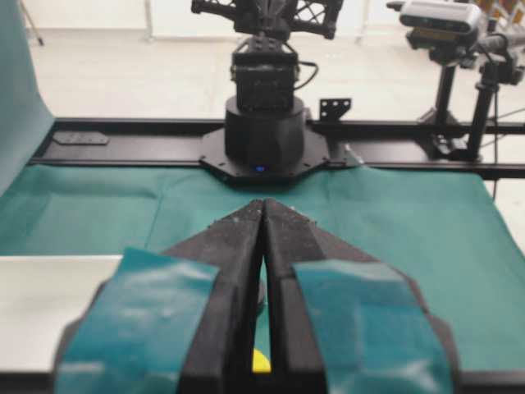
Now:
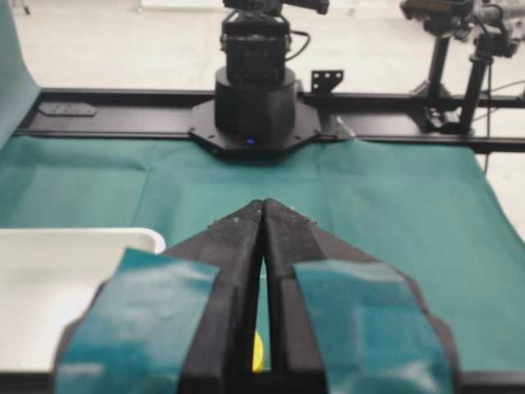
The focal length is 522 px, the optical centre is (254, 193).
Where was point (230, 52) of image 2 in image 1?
[240, 81]
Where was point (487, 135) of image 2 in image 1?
[495, 162]
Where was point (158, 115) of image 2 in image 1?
[169, 143]
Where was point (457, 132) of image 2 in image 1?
[464, 159]
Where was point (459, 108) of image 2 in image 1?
[467, 135]
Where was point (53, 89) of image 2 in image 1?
[67, 119]
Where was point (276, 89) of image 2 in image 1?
[284, 117]
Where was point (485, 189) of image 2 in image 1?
[493, 215]
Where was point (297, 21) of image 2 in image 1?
[304, 49]
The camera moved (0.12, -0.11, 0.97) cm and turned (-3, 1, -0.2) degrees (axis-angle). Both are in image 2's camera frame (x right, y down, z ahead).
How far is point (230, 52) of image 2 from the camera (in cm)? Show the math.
Match in image 1: (240, 81)
Lens distortion: small
Without the rotation = (240, 81) rotated by (3, -1, 0.2) degrees = (231, 52)
Disparity in x = 231 - 230 = 1 px, too small to triangulate
Estimated depth ≈ 75.3 cm
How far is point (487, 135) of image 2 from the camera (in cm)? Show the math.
Match in image 1: (495, 162)
Lens distortion: small
Without the rotation = (495, 162) rotated by (3, -1, 0.2) degrees = (485, 136)
Disparity in x = 485 - 487 = -2 px, too small to triangulate
Estimated depth ≈ 82.0 cm
